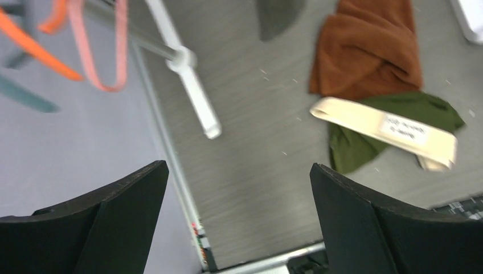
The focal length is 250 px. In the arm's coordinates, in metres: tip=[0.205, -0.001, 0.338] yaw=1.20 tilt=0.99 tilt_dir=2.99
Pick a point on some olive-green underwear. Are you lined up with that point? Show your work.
Olive-green underwear: pixel (356, 147)
Where the gripper would land if it went straight down: (297, 161)
Gap right in the image ≈ 0.097 m
Gap up in the image ≈ 0.023 m
Image right, in the arm's axes = (cos(yaw), sin(yaw)) = (cos(1.20), sin(1.20)) = (0.362, 0.932)
Image up, in the arm's axes = (-sin(yaw), cos(yaw)) = (-0.932, 0.362)
Move = gap right * image right + gap up * image up = 0.097 * (0.362, 0.932) + 0.023 * (-0.932, 0.362) = (0.014, 0.099) m
Goal = tip + move = (0.205, -0.001) + (0.014, 0.099) = (0.219, 0.098) m
Distance to move = sqrt(0.014^2 + 0.099^2) = 0.100 m
Lined up (within 0.02 m)? 0.100 >= 0.02, so no
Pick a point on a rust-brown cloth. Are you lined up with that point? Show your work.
Rust-brown cloth: pixel (367, 48)
Where the gripper would land if it went straight down: (297, 161)
Gap right in the image ≈ 0.117 m
Gap up in the image ≈ 0.172 m
Image right, in the arm's axes = (cos(yaw), sin(yaw)) = (cos(1.20), sin(1.20)) = (0.362, 0.932)
Image up, in the arm's axes = (-sin(yaw), cos(yaw)) = (-0.932, 0.362)
Move = gap right * image right + gap up * image up = 0.117 * (0.362, 0.932) + 0.172 * (-0.932, 0.362) = (-0.118, 0.171) m
Goal = tip + move = (0.205, -0.001) + (-0.118, 0.171) = (0.087, 0.170) m
Distance to move = sqrt((-0.118)^2 + 0.171^2) = 0.208 m
Lined up (within 0.02 m)? 0.208 >= 0.02, so no
